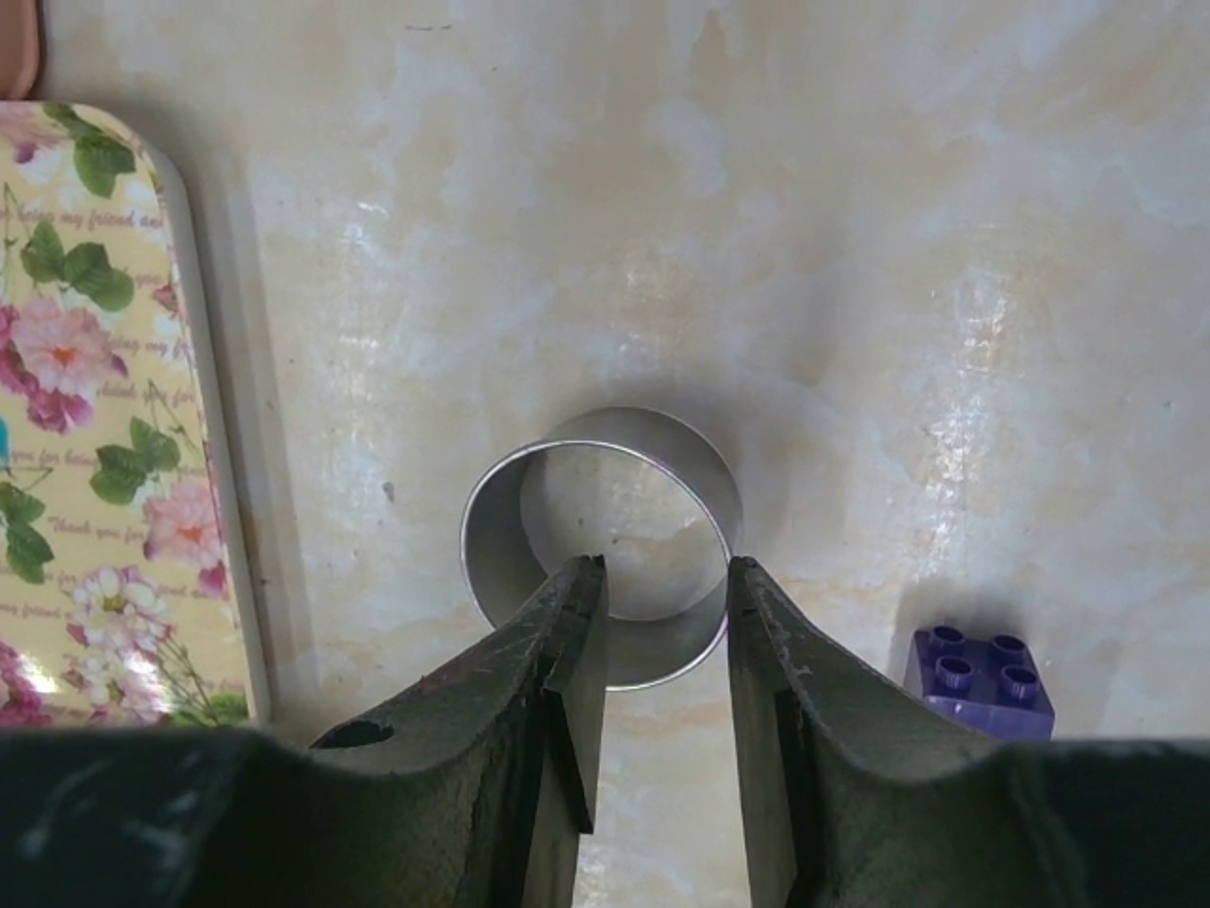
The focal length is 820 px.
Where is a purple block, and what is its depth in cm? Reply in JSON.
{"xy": [970, 676], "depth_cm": 20.2}
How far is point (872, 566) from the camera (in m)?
0.227
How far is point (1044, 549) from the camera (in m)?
0.217
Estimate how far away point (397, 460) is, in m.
0.245
